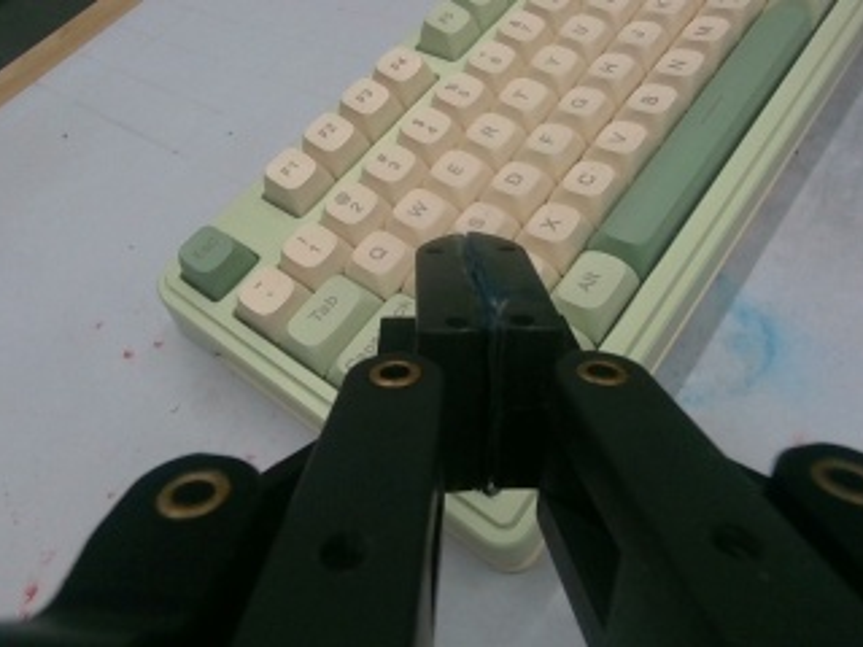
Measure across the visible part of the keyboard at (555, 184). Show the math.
Physical size: about 19.2 cm
Edges: (180, 250), (796, 142)
Apparent size = sqrt((796 - 180)^2 + (250 - 142)^2) = 625 px
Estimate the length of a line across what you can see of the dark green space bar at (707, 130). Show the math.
Physical size: about 1.7 cm
Edges: (685, 115), (732, 147)
Apparent size = sqrt((732 - 685)^2 + (147 - 115)^2) = 57 px
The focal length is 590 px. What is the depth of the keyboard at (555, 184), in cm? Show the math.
Distance = focal length * physical size / apparent size = 590 * 19.2 / 625 = 18.1 cm
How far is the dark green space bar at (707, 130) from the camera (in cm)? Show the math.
Distance = focal length * physical size / apparent size = 590 * 1.7 / 57 = 17.6 cm
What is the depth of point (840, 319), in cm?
16.1
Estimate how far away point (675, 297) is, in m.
0.154
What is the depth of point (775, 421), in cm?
15.1
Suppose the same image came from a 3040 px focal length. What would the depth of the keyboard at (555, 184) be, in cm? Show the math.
Distance = focal length * physical size / apparent size = 3040 * 19.2 / 625 = 93.4 cm
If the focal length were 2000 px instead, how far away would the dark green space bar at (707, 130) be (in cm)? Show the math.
Distance = focal length * physical size / apparent size = 2000 * 1.7 / 57 = 59.6 cm
